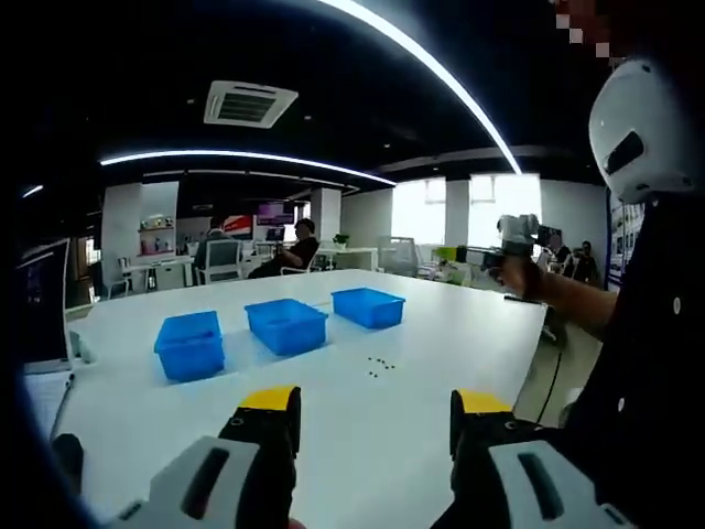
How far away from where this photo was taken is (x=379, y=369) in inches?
13.36

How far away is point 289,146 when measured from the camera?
310.0 cm

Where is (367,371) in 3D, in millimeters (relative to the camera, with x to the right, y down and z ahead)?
(-2, 130, 334)

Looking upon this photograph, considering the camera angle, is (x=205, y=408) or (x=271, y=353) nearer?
(x=205, y=408)

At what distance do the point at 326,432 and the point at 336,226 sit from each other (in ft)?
17.823

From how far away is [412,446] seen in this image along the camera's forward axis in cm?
18.8

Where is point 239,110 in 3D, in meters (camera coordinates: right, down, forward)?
(-1.346, -1.822, 1.622)

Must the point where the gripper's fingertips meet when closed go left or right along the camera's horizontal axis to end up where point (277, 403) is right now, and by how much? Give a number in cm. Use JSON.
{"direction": "left", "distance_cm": 3.8}

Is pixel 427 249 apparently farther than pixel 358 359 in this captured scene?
Yes

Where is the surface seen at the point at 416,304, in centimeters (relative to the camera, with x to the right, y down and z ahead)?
(14.8, 5.9, 70.1)

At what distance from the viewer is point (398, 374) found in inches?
12.94

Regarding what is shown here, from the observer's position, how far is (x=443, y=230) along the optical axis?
15.456 ft

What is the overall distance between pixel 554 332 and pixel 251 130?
184.83 inches

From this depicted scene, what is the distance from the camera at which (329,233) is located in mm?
5263

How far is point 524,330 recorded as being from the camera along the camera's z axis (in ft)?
1.576

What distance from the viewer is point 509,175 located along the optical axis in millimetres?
3746

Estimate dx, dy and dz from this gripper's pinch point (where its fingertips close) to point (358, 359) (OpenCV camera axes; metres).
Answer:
(-0.014, 0.072, 0.246)

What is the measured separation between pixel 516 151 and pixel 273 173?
4551mm

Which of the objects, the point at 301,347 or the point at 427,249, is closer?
the point at 301,347

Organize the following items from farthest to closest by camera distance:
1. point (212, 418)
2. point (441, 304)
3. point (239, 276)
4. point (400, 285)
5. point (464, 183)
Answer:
point (464, 183) → point (239, 276) → point (400, 285) → point (441, 304) → point (212, 418)

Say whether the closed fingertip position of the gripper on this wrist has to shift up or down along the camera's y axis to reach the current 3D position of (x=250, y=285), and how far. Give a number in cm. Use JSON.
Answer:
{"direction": "up", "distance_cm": 4.8}

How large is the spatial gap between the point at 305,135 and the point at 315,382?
141.42 inches

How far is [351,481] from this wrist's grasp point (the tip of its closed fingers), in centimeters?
12.0

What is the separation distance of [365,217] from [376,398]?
5.389 metres

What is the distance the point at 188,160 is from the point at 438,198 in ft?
16.661

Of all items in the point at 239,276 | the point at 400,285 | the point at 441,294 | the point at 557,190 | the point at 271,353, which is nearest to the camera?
the point at 271,353

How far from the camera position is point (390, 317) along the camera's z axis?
53.4 centimetres
